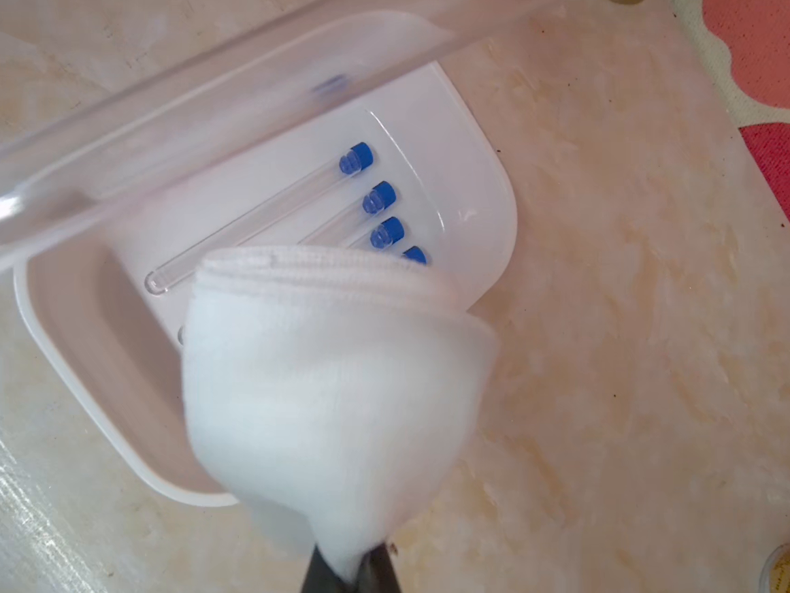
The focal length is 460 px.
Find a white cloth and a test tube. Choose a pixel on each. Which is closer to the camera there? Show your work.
White cloth: at (293, 306), depth ≈ 8.4 cm
Test tube: at (329, 176), depth ≈ 30.6 cm
Compare the depths: 8.4 < 30.6
Closer to the camera: white cloth
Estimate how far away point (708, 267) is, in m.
0.398
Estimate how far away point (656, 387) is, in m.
0.370
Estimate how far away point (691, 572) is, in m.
0.364
